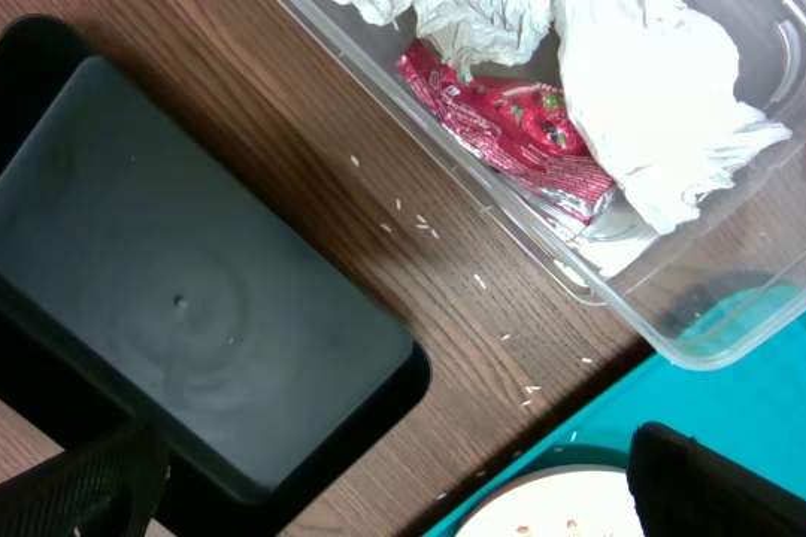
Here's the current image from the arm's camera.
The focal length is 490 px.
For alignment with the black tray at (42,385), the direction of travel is left.
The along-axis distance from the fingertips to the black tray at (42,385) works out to 16 centimetres.
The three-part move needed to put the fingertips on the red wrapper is 5 centimetres to the right, 4 centimetres up and 17 centimetres forward.
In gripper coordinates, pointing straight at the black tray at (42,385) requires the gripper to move down.
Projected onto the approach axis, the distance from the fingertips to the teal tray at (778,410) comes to 15 centimetres.
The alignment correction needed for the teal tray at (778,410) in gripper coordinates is 23 centimetres to the right and 13 centimetres down.
